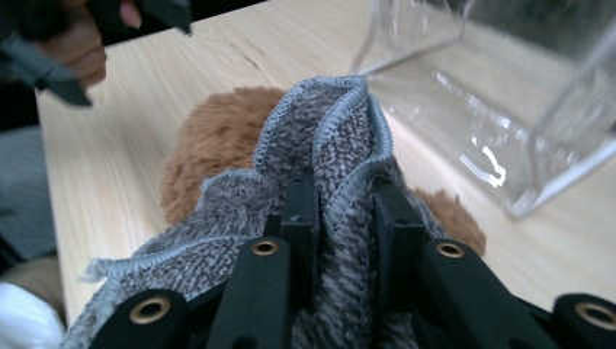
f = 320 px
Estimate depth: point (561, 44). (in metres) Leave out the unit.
0.407

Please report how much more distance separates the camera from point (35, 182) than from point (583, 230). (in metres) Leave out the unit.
0.972

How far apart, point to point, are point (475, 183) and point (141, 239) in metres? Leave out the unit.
0.295

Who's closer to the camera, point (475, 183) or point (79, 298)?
point (79, 298)

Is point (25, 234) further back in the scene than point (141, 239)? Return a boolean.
True

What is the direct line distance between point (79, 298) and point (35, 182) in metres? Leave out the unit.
1.334

